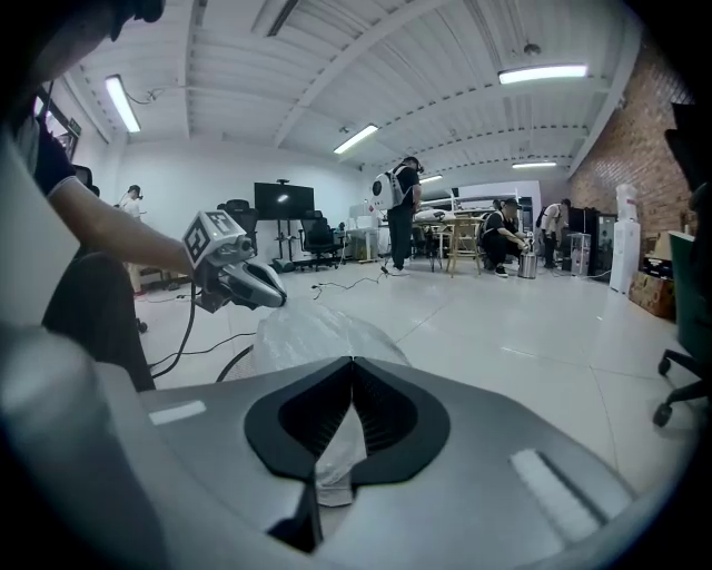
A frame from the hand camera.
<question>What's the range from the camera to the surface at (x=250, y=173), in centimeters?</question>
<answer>The surface at (x=250, y=173) lies at roughly 273.4 centimeters from the camera.</answer>
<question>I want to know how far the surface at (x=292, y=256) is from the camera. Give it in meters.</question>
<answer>The z-distance from the camera to the surface at (x=292, y=256) is 3.514 meters.</answer>
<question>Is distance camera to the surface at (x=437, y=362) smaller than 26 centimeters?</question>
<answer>no</answer>
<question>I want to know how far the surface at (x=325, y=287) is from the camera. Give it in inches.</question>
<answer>The distance from the camera to the surface at (x=325, y=287) is 67.0 inches.</answer>
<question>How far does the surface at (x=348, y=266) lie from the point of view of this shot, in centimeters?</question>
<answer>Seen from the camera, the surface at (x=348, y=266) lies at a depth of 320.8 centimeters.</answer>
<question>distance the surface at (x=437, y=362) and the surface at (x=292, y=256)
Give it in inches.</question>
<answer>Between the surface at (x=437, y=362) and the surface at (x=292, y=256), the distance is 138.2 inches.</answer>
